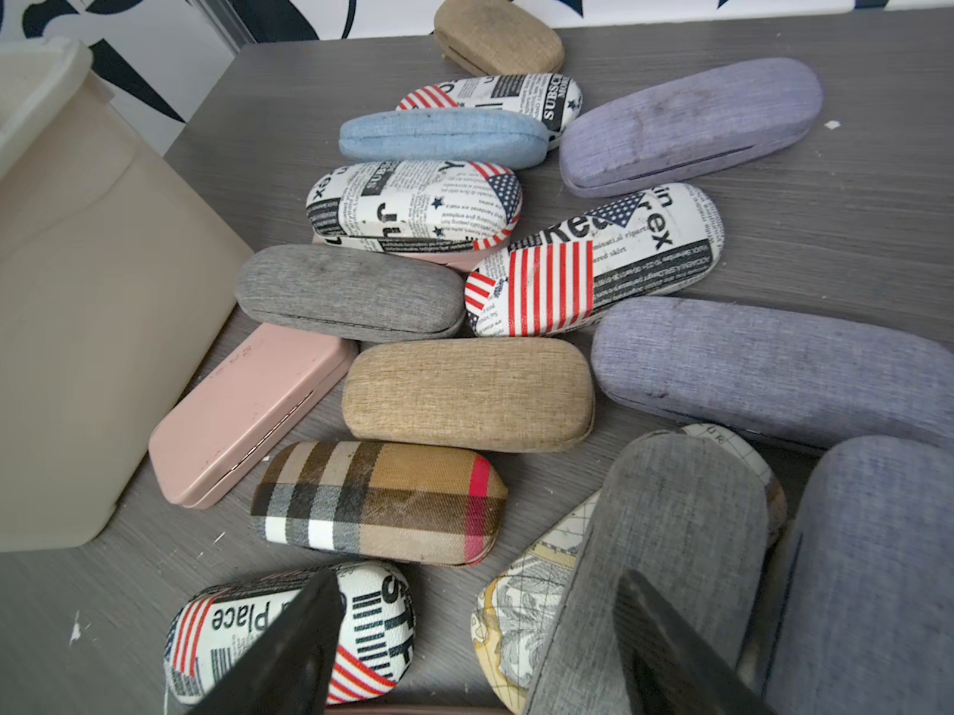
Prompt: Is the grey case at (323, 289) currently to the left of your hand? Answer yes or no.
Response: yes

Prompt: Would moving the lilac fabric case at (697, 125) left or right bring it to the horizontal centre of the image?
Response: left

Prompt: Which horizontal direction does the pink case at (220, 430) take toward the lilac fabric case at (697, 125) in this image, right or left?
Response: right

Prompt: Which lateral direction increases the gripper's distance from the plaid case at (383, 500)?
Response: right

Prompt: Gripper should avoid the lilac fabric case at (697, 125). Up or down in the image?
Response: down

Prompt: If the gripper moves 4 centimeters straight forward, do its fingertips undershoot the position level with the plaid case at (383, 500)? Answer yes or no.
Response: yes

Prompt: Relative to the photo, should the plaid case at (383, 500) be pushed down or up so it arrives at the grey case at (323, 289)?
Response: up

